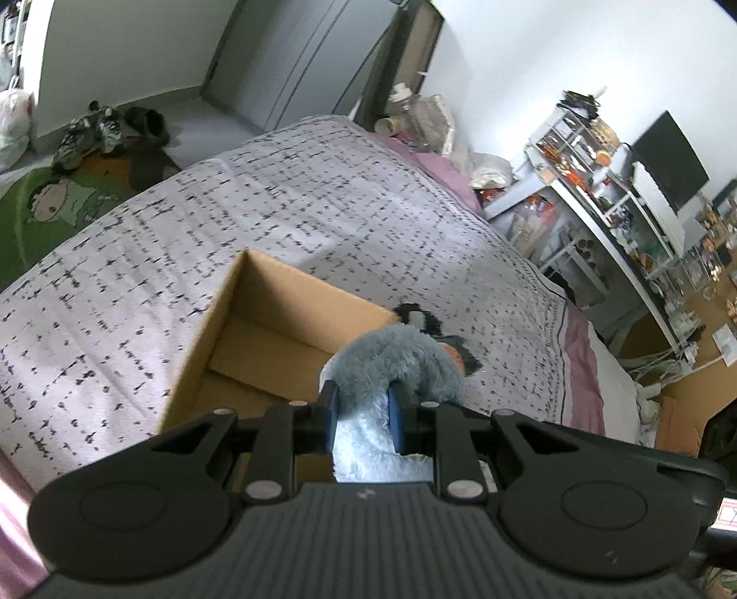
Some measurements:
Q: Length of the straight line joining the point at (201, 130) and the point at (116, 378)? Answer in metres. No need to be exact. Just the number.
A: 1.34
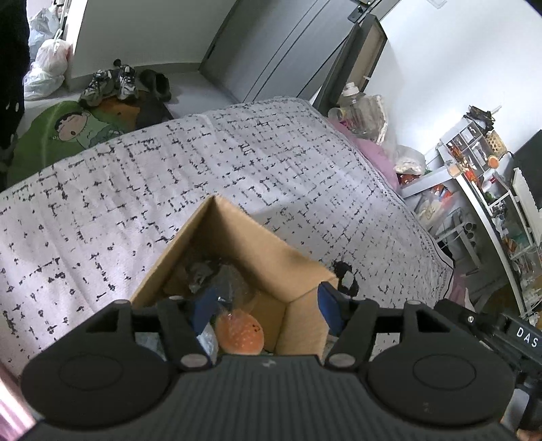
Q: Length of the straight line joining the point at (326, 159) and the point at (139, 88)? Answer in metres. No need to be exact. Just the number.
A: 1.04
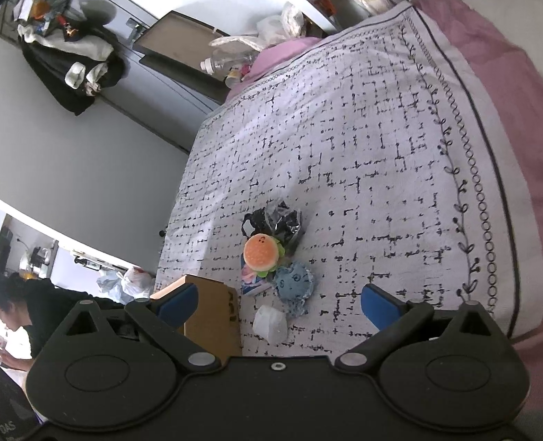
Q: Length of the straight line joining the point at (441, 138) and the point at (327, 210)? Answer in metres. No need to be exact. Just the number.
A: 0.18
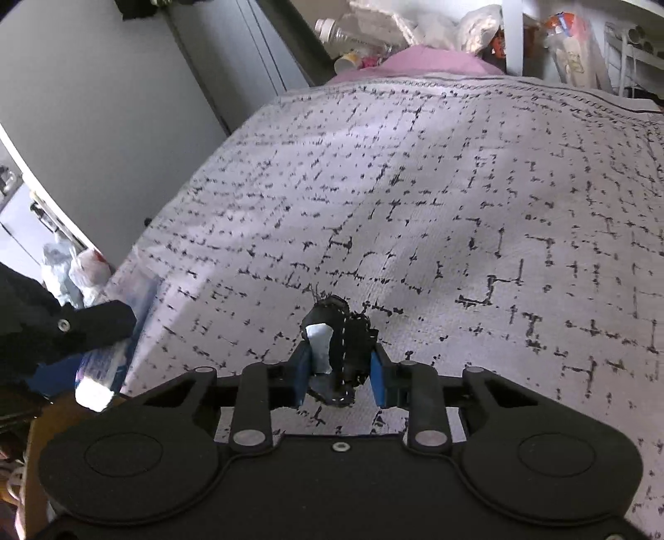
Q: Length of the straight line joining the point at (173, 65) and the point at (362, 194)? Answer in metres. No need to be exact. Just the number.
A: 1.45
